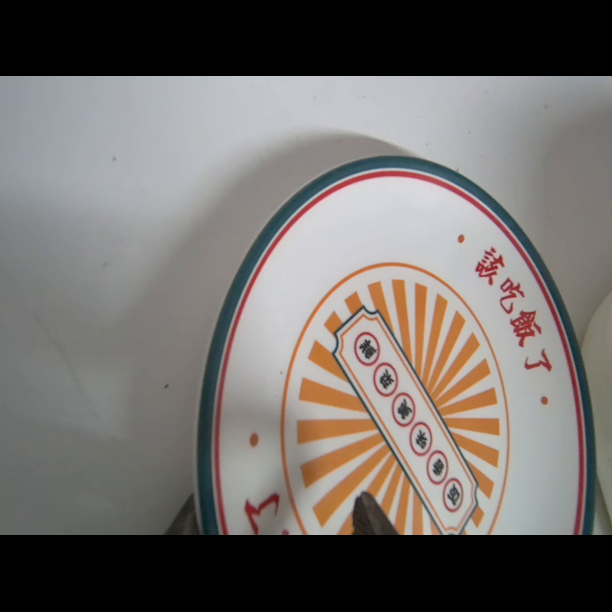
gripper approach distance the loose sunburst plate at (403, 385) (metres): 0.043
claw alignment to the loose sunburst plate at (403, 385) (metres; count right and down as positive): 0.048, -0.006
